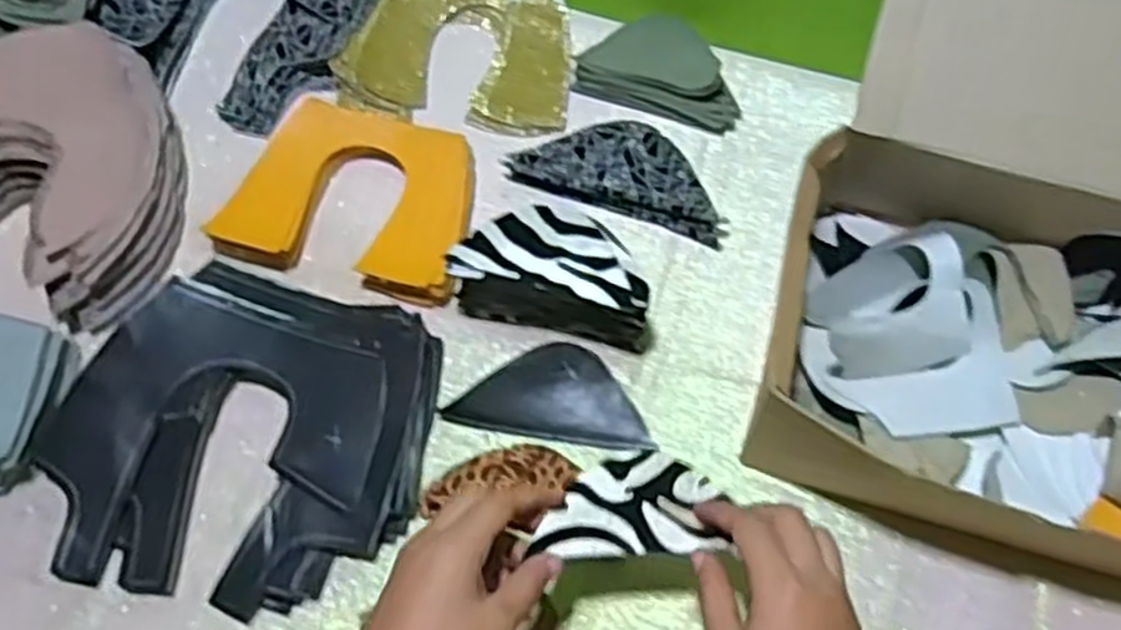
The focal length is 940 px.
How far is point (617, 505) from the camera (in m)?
0.48
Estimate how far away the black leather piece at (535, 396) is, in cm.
59.5
